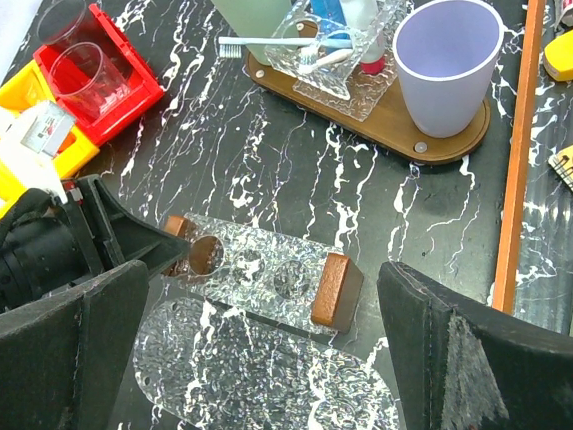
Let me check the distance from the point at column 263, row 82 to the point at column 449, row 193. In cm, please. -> 25.3
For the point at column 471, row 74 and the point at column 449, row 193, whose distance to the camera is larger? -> point at column 449, row 193
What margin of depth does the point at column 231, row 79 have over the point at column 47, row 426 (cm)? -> 45.8
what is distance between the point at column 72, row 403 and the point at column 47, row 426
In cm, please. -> 1.0
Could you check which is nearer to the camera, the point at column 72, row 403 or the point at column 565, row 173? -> point at column 72, row 403
